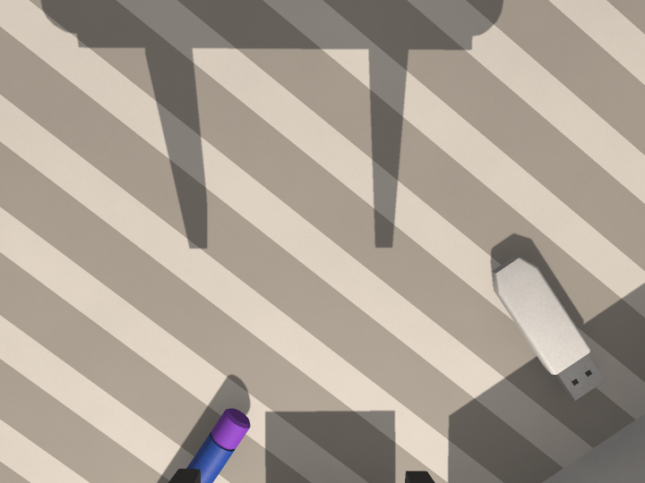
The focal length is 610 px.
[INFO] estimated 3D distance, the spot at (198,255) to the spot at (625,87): 14.9cm
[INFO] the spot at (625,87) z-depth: 19.8cm
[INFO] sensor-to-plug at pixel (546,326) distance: 19.8cm
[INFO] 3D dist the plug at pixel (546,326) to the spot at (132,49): 15.9cm
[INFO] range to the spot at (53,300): 19.8cm
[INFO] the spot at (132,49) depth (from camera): 19.1cm
